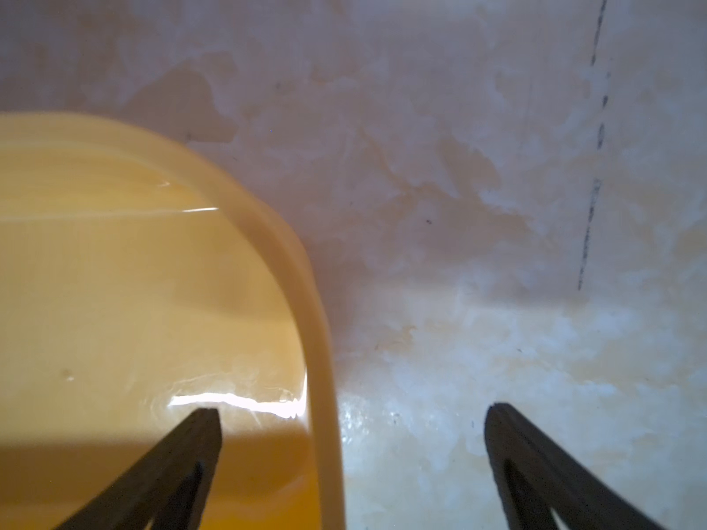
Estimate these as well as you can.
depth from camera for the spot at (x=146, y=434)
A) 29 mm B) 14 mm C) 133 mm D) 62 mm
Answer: C
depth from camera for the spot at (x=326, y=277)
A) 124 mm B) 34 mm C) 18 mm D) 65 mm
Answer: A
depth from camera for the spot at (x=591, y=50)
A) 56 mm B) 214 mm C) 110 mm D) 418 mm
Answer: C
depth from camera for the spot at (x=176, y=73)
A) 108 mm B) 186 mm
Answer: A
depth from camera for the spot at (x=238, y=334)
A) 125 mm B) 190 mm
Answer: A
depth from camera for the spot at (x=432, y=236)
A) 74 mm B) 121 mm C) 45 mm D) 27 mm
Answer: B
